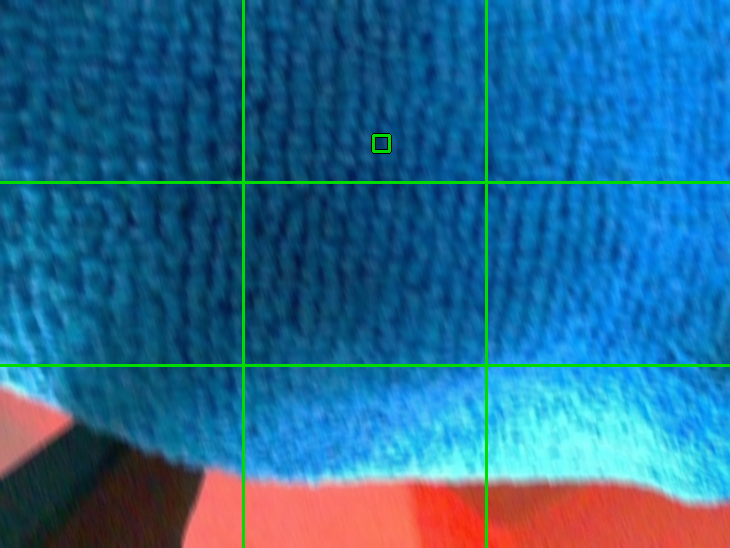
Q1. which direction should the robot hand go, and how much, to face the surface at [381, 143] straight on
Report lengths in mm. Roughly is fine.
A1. left by 11 millimetres; up by 45 millimetres

